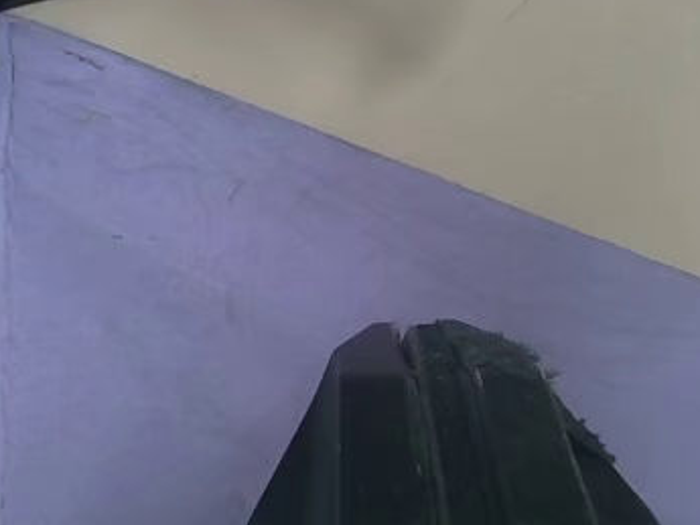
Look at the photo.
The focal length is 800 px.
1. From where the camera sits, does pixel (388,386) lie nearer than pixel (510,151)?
yes
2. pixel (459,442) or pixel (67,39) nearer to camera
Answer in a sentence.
Pixel (459,442) is in front.
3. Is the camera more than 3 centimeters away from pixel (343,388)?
yes
